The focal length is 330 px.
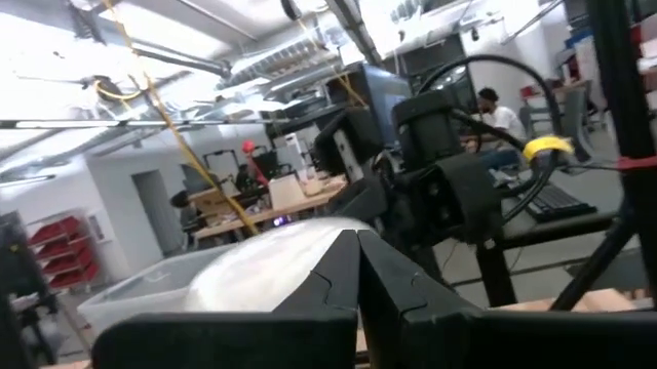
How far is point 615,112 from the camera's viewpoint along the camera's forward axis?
52.0cm

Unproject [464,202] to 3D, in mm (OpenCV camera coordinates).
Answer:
(90, 10, 223)

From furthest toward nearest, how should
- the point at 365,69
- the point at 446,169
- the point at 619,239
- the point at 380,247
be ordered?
the point at 365,69 > the point at 619,239 > the point at 446,169 > the point at 380,247

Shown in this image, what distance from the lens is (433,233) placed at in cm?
25.4

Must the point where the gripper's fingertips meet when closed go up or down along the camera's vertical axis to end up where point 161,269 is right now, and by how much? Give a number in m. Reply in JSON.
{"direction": "down", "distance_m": 0.252}

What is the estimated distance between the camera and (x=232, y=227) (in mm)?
2511

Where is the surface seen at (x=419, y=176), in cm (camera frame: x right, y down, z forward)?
(6.6, -0.8, 24.9)

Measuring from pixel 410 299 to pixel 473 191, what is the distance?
182 mm

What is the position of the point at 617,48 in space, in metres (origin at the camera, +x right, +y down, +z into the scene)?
(0.432, -0.211, 0.496)

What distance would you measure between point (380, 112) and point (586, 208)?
2.616ft

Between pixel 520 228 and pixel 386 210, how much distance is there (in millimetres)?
1124

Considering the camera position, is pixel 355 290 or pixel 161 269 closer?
pixel 355 290

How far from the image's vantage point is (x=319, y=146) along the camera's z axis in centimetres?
29.1

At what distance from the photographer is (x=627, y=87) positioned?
500 mm

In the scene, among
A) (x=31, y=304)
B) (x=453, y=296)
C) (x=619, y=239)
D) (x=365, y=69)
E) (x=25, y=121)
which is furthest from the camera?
(x=25, y=121)

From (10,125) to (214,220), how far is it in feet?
5.742

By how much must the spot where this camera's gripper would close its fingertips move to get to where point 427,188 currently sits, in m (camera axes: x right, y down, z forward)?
(0.061, -0.019, 0.137)

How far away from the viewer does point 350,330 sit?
36 millimetres

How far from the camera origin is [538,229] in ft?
3.728

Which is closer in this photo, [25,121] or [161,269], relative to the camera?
[161,269]

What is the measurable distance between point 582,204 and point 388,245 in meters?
1.348

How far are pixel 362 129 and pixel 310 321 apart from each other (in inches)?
9.42

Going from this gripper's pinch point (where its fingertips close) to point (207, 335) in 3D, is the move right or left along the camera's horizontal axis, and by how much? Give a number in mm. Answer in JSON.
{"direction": "left", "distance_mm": 23}

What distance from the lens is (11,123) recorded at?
8.534 ft

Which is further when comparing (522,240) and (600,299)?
(522,240)

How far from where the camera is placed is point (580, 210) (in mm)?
1129

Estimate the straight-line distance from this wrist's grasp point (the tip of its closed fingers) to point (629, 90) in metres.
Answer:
0.614
